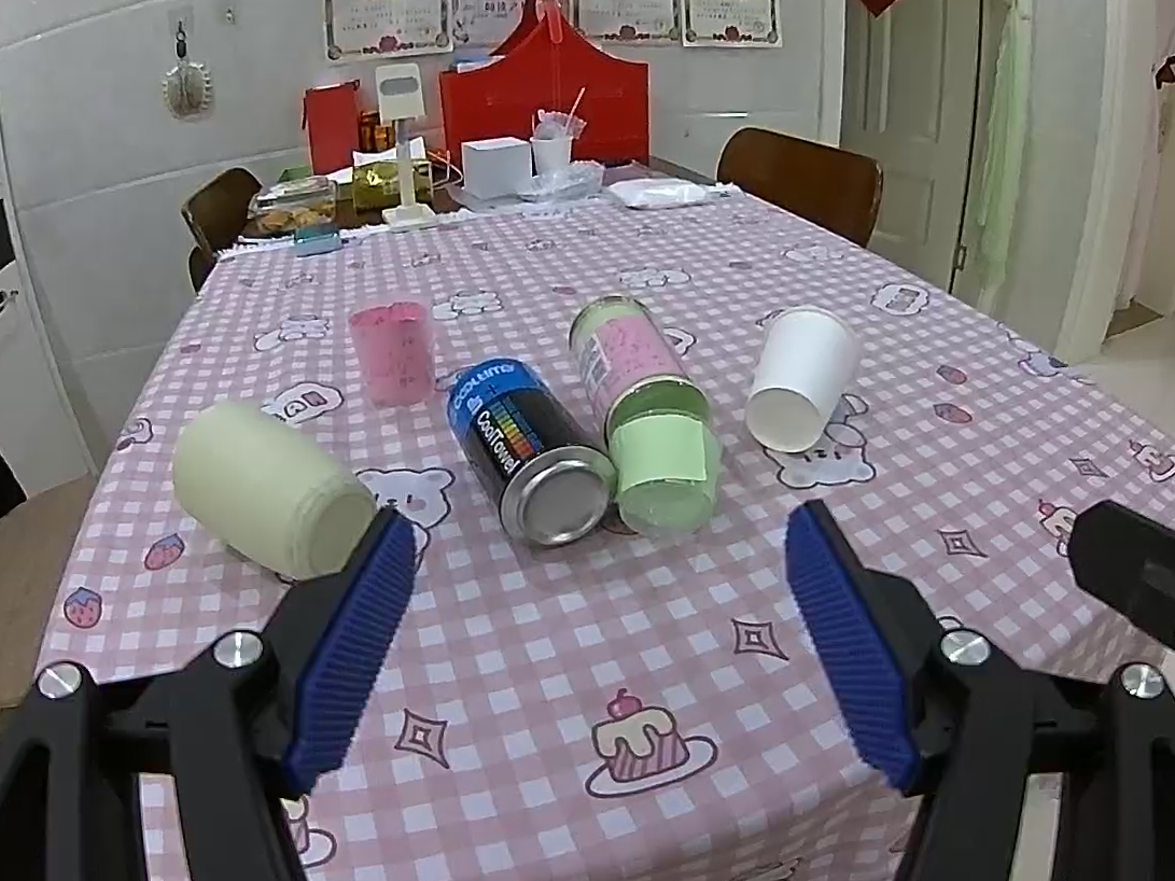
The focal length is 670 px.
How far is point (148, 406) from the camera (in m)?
0.468
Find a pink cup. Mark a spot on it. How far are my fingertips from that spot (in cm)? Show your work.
Where the fingertips would meet: at (596, 517), depth ≈ 13.1 cm
Pink cup: at (390, 336), depth ≈ 45.6 cm
Forward = object depth - fingertip depth = 45.6 - 13.1 = 32.5 cm
Right of the fingertips ≈ -14.7 cm
Down from the fingertips ≈ -4.0 cm
Total distance = √(forward² + right² + down²) = √(32.5² + (-14.7)² + (-4.0)²) = 35.9 cm
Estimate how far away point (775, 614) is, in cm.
30.2
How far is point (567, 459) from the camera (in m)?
0.330
